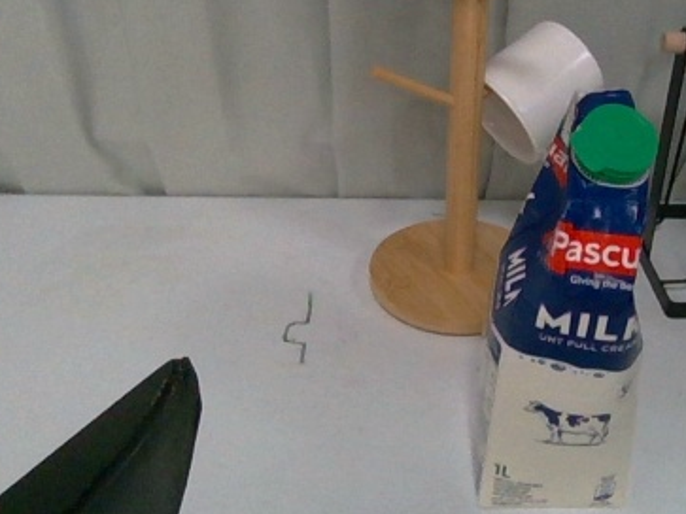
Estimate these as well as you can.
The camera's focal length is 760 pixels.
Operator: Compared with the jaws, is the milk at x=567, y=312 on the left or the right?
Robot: right
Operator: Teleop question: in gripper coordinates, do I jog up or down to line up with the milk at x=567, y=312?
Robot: down
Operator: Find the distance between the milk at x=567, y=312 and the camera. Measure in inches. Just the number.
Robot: 11.7
